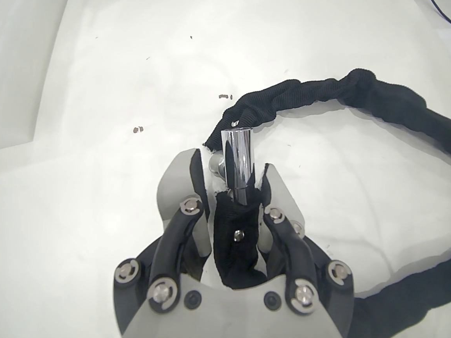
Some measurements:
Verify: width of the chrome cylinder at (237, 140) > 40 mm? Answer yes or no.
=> no
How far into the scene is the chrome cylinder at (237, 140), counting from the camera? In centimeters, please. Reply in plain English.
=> Along the camera's viewing axis, the chrome cylinder at (237, 140) is 11 cm out.
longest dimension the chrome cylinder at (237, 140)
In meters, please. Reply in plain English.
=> The longest side of the chrome cylinder at (237, 140) is approximately 0.05 m.
